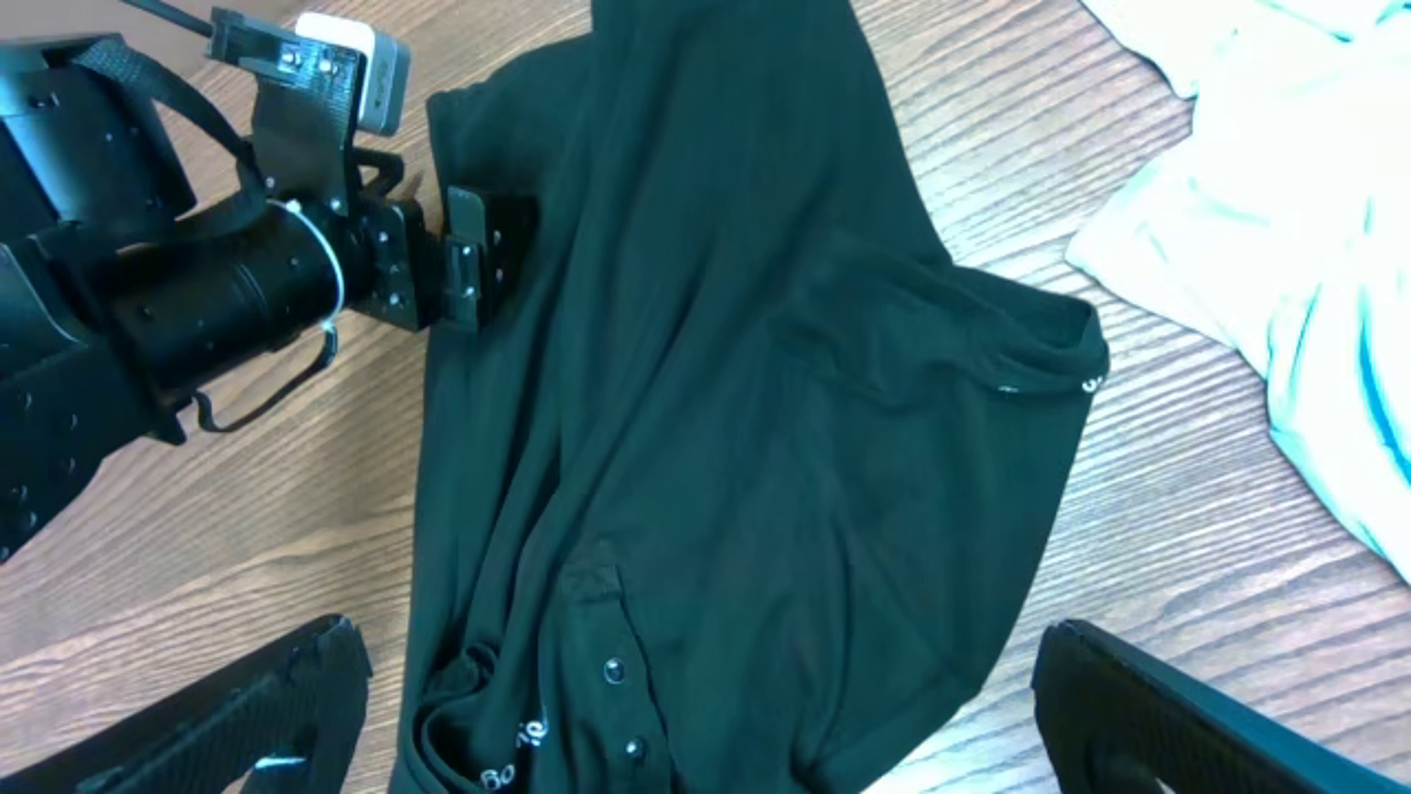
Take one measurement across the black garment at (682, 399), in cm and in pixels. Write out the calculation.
Actual size ≈ 32.9 cm
Opposite edges: (426, 385), (1082, 421)
Size in the image = √((1082 − 426)² + (421 − 385)²) = 657 px
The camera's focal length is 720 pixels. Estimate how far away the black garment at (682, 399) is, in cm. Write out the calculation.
Depth = focal length × actual size / size in the image = 720 × 32.9 / 657 = 36.1 cm
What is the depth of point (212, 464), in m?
0.45
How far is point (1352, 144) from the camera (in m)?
0.29
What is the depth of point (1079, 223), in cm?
32.7
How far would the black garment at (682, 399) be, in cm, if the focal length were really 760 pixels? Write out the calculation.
Depth = focal length × actual size / size in the image = 760 × 32.9 / 657 = 38.1 cm
